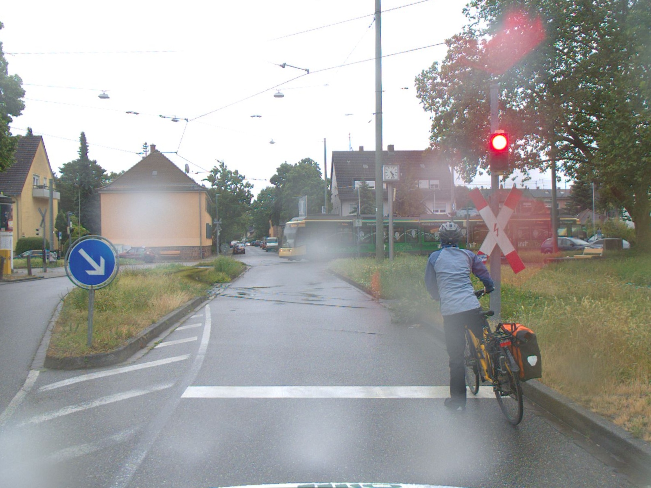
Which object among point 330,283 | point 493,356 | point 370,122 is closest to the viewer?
point 493,356

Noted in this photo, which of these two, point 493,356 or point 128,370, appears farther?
point 128,370

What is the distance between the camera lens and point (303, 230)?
160 ft

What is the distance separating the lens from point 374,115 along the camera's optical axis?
86.9ft

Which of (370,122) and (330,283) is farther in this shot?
(370,122)

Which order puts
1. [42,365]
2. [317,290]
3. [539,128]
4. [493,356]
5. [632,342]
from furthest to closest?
[539,128] → [317,290] → [42,365] → [632,342] → [493,356]

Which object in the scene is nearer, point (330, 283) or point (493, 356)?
point (493, 356)

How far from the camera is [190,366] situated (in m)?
8.53

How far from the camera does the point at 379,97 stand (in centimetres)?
2632

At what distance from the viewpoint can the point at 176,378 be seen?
7.31 metres

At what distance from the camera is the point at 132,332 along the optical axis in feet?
30.3

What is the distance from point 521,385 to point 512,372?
0.44 ft

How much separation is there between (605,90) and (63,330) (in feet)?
110

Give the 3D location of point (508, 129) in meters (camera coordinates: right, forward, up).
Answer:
(9.91, 35.76, 5.90)

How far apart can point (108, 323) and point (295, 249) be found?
124 ft

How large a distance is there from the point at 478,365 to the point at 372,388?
1.26 meters

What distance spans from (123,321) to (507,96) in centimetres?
3019

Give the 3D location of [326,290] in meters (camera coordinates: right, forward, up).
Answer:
(0.01, 19.61, -1.33)

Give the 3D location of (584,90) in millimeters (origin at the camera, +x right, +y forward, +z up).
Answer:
(12096, 30873, 6823)

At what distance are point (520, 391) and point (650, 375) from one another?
176 centimetres

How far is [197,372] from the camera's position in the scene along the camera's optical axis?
311 inches

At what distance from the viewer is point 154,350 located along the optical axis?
8.77m

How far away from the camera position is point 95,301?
12.7 meters
